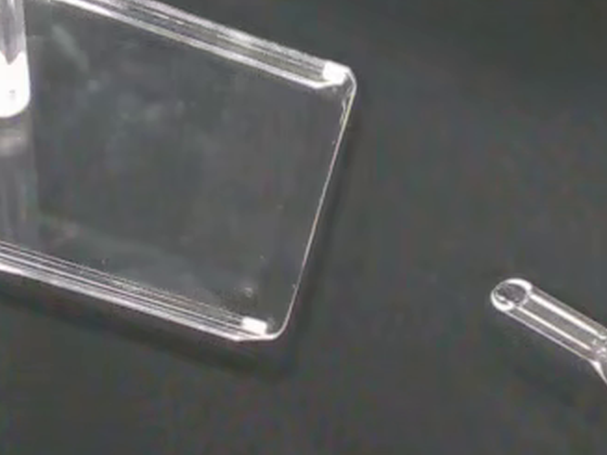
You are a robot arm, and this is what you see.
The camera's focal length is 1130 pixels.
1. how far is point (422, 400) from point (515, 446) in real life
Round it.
3 centimeters
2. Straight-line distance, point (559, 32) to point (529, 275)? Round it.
10 centimeters
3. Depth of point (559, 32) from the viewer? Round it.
40 centimeters
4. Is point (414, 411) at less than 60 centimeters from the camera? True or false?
True
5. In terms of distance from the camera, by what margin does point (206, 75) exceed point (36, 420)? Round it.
5 centimeters
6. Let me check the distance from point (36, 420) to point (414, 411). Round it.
11 centimeters
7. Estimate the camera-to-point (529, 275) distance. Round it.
36 centimeters
